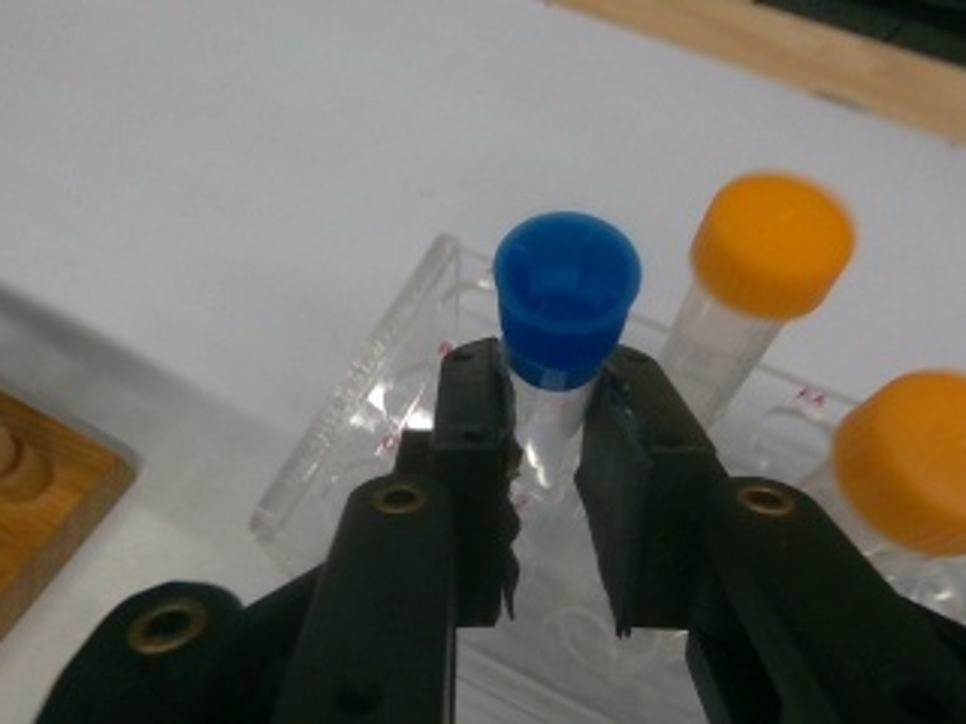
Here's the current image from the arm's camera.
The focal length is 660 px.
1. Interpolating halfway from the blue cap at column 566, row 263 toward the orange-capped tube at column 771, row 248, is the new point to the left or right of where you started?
Right
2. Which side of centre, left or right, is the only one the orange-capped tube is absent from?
Left
